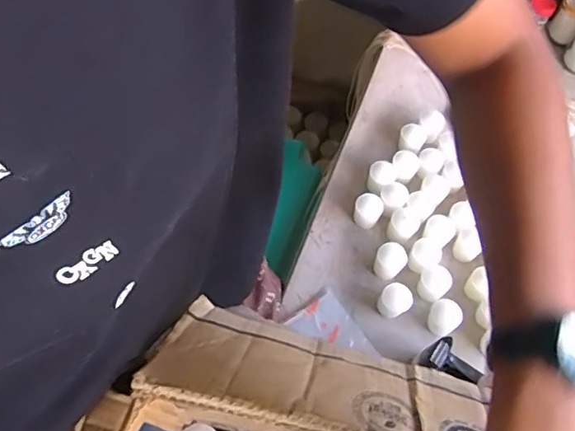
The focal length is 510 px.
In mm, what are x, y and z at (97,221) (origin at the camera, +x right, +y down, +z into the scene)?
(-80, 2, 225)

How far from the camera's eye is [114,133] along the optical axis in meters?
0.202

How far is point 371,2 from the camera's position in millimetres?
260

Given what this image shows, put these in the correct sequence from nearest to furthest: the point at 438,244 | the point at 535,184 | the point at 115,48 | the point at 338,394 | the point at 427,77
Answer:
the point at 115,48 < the point at 535,184 < the point at 338,394 < the point at 438,244 < the point at 427,77

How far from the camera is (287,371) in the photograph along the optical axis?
1.186 ft

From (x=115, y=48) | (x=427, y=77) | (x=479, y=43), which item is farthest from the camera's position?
(x=427, y=77)

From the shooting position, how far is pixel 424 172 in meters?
0.748

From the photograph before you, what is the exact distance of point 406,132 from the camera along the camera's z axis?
0.771 metres

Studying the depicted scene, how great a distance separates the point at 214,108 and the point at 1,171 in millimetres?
93

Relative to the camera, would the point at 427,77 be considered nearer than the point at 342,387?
No

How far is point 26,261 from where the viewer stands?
21.4 cm

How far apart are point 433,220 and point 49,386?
1.723ft

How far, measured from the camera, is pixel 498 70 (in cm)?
30.4

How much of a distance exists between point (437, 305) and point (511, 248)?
16.04 inches

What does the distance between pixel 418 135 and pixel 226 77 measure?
58.3 cm

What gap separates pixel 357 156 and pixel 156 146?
23.72 inches

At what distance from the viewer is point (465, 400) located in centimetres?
37.2

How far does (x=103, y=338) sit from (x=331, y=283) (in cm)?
43.2

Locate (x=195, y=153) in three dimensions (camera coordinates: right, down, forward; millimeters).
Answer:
(-43, -30, 251)

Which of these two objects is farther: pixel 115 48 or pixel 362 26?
pixel 362 26

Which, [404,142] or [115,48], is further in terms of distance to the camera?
[404,142]

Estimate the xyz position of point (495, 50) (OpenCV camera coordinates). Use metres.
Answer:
(0.128, -0.102, 0.305)

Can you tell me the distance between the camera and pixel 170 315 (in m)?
0.373
